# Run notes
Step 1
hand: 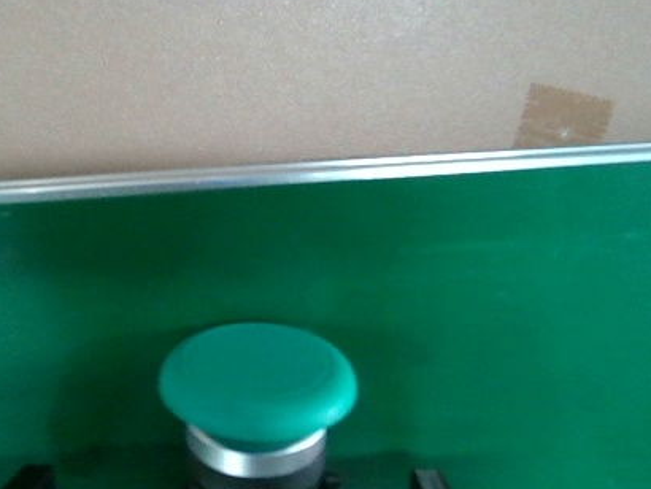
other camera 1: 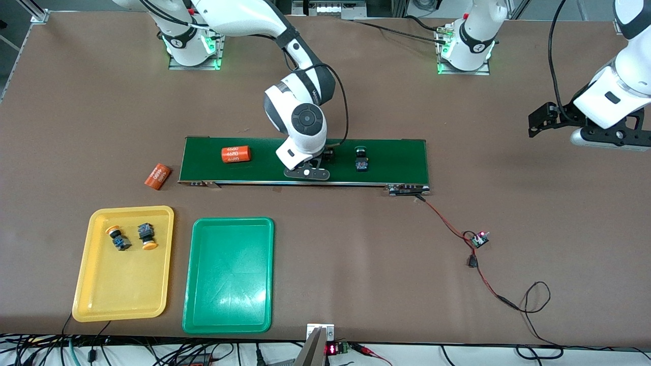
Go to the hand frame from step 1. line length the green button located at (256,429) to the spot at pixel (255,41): 12.0 centimeters
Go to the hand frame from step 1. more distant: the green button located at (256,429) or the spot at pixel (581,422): The spot at pixel (581,422)
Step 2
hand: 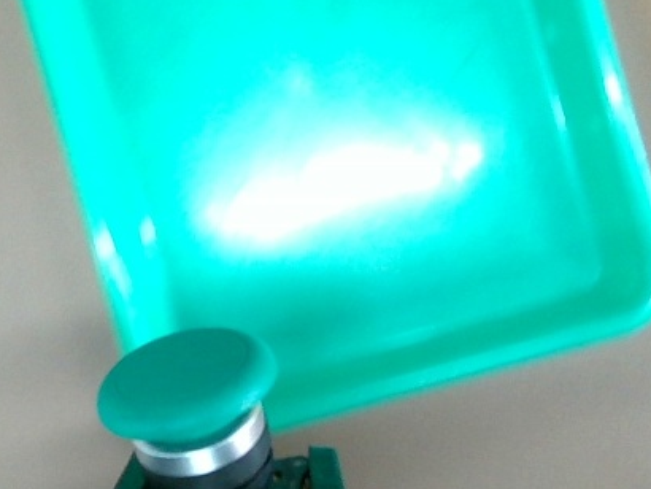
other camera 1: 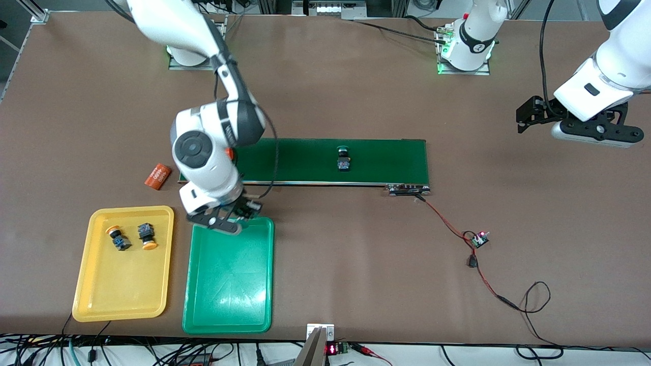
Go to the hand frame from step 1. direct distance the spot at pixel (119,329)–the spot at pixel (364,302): 5.6 centimeters
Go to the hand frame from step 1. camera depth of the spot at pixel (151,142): 19.2 centimeters
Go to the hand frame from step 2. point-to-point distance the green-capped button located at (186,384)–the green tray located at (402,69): 22.5 centimeters
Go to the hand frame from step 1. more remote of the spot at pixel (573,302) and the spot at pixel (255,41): The spot at pixel (255,41)
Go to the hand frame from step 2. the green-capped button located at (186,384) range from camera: 12.5 centimeters
